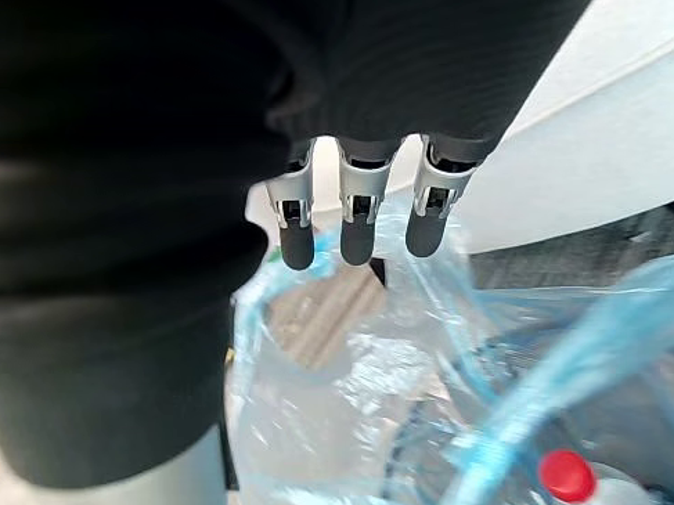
Input: Find the real distance, not the image one, between the spot at pixel (576, 17) and the spot at pixel (424, 65). A rough figure will do. Answer in a sentence.
Output: The spot at pixel (576, 17) and the spot at pixel (424, 65) sit about 2 cm from each other.
Input: Depth estimate for the spot at pixel (33, 489), please. A rough figure will do. Answer in a sentence.
Output: The estimated depth of the spot at pixel (33, 489) from the camera is 6 cm.
Input: Between the spot at pixel (483, 125) and the spot at pixel (259, 14), which is at greater depth? Answer in a sentence.
Output: When the spot at pixel (483, 125) and the spot at pixel (259, 14) are compared by camera distance, the farther is the spot at pixel (483, 125).
Input: Camera-to-spot at pixel (576, 17) range? A rough figure will do. Answer in a sentence.
Output: Measured from the camera, the spot at pixel (576, 17) is 6 cm away.
Input: What depth does the camera see the spot at pixel (424, 65) at? A rough figure will do. Answer in a sentence.
Output: The camera is separated from the spot at pixel (424, 65) by 6 cm.
